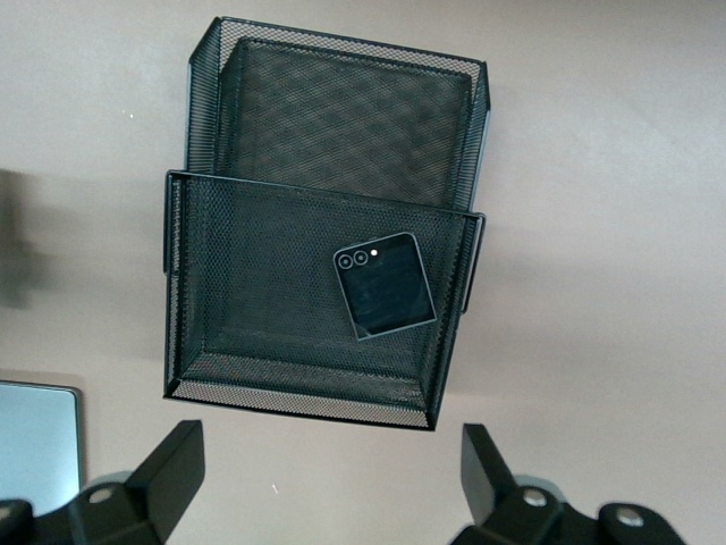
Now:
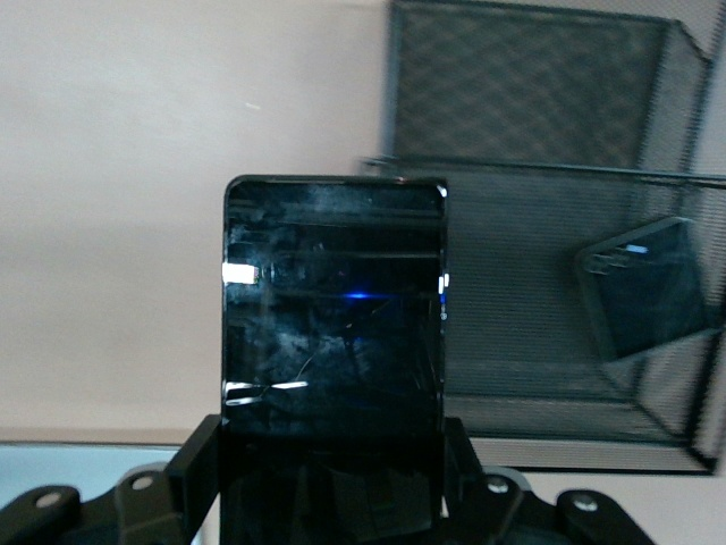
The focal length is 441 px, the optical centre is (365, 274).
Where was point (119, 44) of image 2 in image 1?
[22, 56]
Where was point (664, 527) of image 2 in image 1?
hidden
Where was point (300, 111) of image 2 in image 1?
[169, 123]
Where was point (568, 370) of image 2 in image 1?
[388, 352]
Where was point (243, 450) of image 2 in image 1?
moved
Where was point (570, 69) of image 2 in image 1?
[389, 107]
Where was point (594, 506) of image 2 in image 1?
on the gripper
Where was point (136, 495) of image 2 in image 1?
on the gripper
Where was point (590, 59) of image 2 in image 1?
[405, 100]
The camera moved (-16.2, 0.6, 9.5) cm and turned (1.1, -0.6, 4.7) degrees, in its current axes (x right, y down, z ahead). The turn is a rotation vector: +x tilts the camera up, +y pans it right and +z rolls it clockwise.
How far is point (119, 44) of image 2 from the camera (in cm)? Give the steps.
Same point in image 1: (22, 56)
Lens distortion: small
Without the rotation = (22, 56) rotated by (-1.1, 0.6, -4.7) degrees = (16, 96)
Disparity in x = 16 − 119 = -103 px
Pixels from centre = 16 − 365 = -349 px
Depth = (focal length × move right − pixels from centre × move ahead) ÷ disparity = (441 × (-16.2) − (-349) × 9.5) ÷ (-103) = (-7144.2 − (-3315.5)) ÷ (-103) = -3828.7 ÷ (-103) = 37.2 cm
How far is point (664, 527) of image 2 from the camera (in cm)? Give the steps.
Same point in image 1: hidden, so can't triangulate
Depth ≈ 49.1 cm
